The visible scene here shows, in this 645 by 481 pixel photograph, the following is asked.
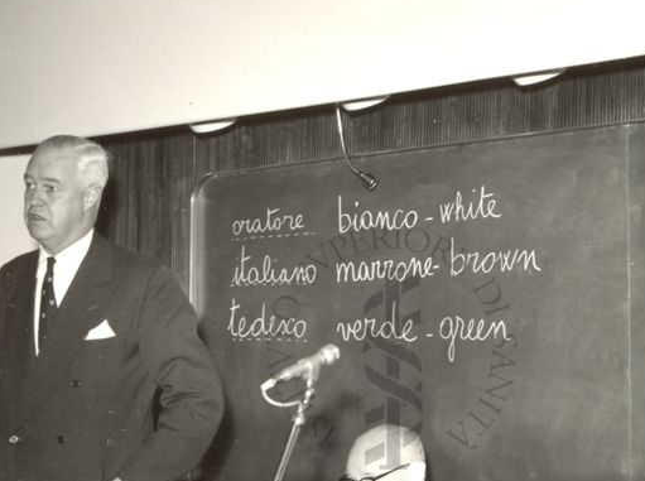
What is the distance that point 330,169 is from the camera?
4.22 metres

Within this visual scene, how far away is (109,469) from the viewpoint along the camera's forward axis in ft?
10.5

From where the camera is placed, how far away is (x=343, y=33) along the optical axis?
3770 mm

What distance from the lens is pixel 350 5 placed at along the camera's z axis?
3750 mm

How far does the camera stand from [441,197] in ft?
13.0

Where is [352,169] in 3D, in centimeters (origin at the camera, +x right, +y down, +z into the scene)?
(10, -22, 417)

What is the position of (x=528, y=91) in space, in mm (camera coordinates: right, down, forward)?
(594, -428, 3824)

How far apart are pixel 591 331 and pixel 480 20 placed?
0.90 metres

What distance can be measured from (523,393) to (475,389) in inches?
6.3

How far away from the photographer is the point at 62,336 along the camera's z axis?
10.4 ft

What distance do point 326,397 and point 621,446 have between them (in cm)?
100

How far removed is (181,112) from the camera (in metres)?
4.14

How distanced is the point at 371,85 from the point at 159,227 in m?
1.16

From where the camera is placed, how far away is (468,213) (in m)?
3.91

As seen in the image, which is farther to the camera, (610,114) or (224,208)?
(224,208)

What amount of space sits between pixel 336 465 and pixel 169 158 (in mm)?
1221

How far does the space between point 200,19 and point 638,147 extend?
1387 mm

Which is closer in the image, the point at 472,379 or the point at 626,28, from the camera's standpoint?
the point at 626,28

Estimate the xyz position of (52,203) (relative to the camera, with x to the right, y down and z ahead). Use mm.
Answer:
(-644, -85, 3210)

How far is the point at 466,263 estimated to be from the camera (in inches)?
154
